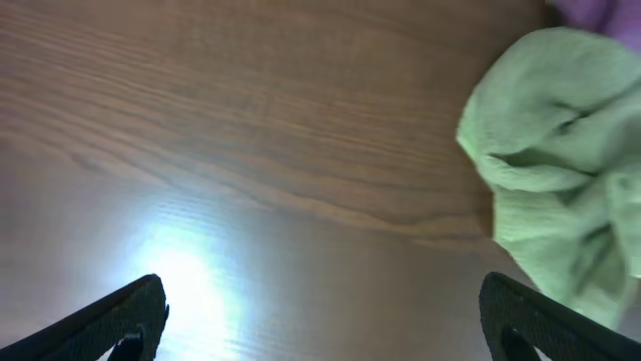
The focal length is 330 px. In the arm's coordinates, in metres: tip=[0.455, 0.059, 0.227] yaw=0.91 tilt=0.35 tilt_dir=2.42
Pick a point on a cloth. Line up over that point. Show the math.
Cloth: at (608, 18)
Going straight down, the gripper lands at: (313, 194)
Gap right in the picture ≈ 0.254 m
Gap up in the picture ≈ 0.158 m
Picture right, in the arm's axes = (cos(yaw), sin(yaw)) = (cos(0.91), sin(0.91)) = (0.614, 0.790)
Picture up, in the arm's axes = (-sin(yaw), cos(yaw)) = (-0.790, 0.614)
Move = gap right × picture right + gap up × picture up = 0.254 × (0.614, 0.790) + 0.158 × (-0.790, 0.614) = (0.031, 0.298) m
Goal = tip + move = (0.455, 0.059) + (0.031, 0.298) = (0.486, 0.357) m
Length of the move = √(0.031² + 0.298²) = 0.300 m
Lined up before moving (within 0.02 m)? 0.300 ≥ 0.02, so no
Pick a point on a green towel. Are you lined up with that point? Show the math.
Green towel: at (548, 136)
Going straight down, the gripper lands at: (313, 194)
Gap right in the picture ≈ 0.209 m
Gap up in the picture ≈ 0.057 m
Picture right, in the arm's axes = (cos(yaw), sin(yaw)) = (cos(0.91), sin(0.91)) = (0.614, 0.790)
Picture up, in the arm's axes = (-sin(yaw), cos(yaw)) = (-0.790, 0.614)
Move = gap right × picture right + gap up × picture up = 0.209 × (0.614, 0.790) + 0.057 × (-0.790, 0.614) = (0.083, 0.200) m
Goal = tip + move = (0.455, 0.059) + (0.083, 0.200) = (0.538, 0.259) m
Length of the move = √(0.083² + 0.200²) = 0.217 m
Lined up (within 0.02 m)? 0.217 ≥ 0.02, so no
